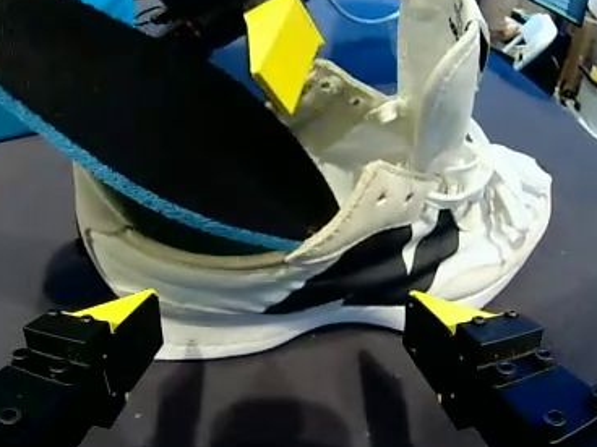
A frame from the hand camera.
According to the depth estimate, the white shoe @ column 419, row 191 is 13 centimeters from the camera.
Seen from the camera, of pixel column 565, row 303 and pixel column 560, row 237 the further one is pixel column 560, row 237.
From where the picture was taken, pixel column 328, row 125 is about 16 centimeters away.
